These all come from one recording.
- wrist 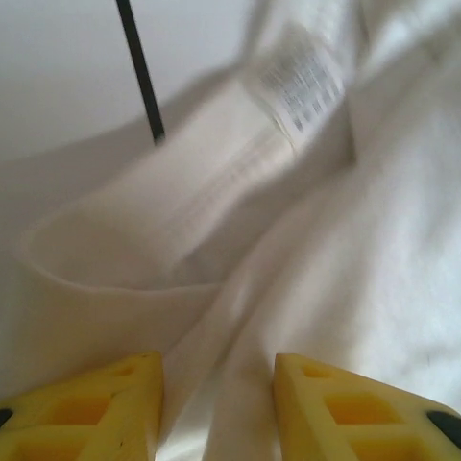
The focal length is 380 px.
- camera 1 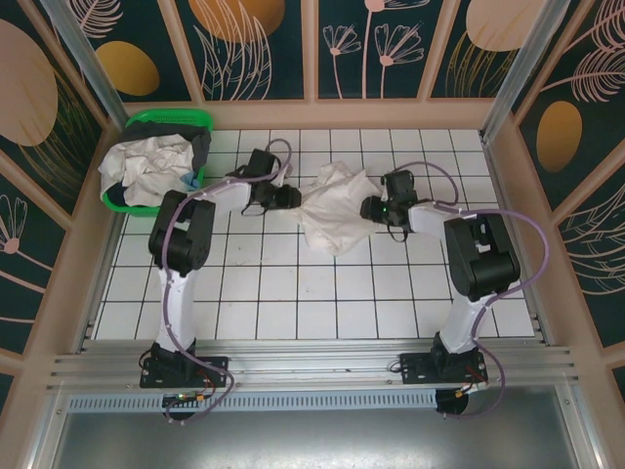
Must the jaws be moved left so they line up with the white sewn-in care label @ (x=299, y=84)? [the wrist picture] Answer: No.
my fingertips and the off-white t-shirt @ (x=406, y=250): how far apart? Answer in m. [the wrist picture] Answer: 0.103
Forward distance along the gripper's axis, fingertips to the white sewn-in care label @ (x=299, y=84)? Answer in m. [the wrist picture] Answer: 0.069
